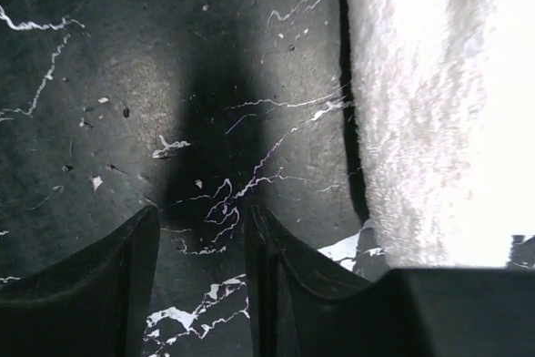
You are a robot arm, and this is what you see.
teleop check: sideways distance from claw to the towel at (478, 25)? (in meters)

right 0.09

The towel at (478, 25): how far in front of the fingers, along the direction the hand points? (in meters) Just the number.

0.03

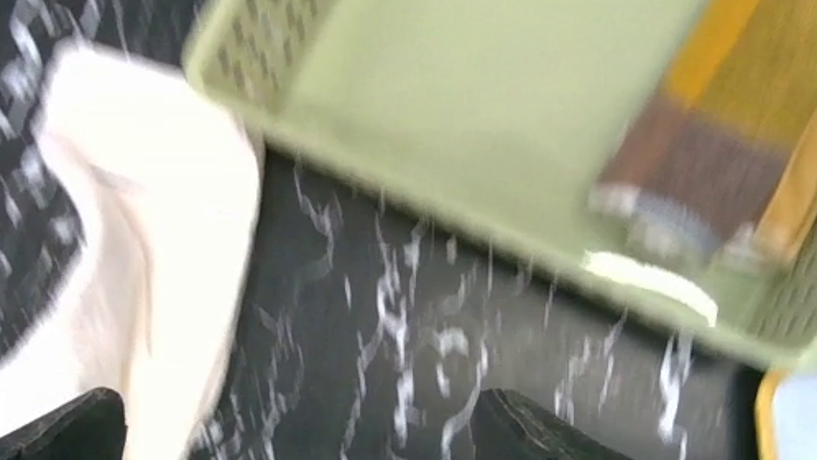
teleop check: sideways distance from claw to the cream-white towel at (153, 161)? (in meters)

left 0.09

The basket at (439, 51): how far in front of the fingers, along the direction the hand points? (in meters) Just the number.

0.27

